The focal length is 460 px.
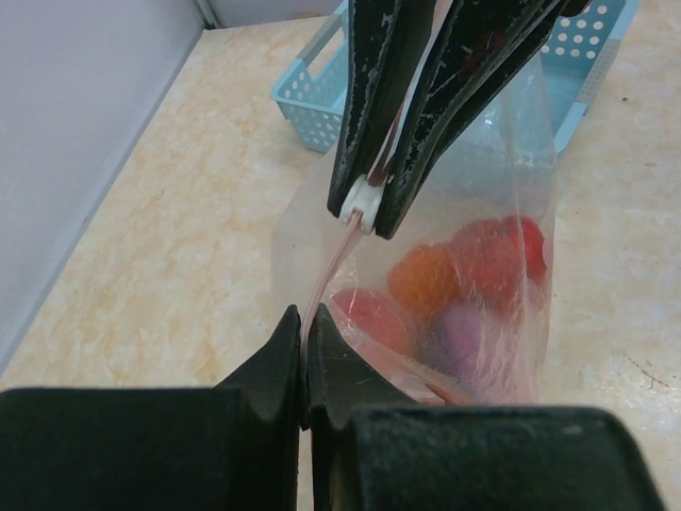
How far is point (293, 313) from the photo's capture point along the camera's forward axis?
0.448 ft

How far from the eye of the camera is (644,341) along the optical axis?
14.05 inches

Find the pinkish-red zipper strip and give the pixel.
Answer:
(326, 272)

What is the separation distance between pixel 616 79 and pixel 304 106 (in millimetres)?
324

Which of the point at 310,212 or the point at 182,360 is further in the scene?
the point at 310,212

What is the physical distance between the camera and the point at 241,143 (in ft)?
1.927

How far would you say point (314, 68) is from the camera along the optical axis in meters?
0.613

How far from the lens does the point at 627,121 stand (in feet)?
1.515

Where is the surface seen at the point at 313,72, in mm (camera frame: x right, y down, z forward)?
(-37, -243, 609)

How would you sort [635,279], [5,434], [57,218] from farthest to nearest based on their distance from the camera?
1. [57,218]
2. [635,279]
3. [5,434]

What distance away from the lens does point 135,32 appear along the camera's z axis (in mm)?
666

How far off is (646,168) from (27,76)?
66.9 centimetres

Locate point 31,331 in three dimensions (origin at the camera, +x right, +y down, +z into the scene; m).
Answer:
(-0.362, 0.089, 0.508)

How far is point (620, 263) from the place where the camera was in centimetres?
39.2

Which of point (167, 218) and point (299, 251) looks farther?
point (167, 218)

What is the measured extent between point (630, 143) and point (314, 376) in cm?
47.0

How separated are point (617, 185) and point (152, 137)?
57.2cm

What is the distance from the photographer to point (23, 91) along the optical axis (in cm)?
51.6
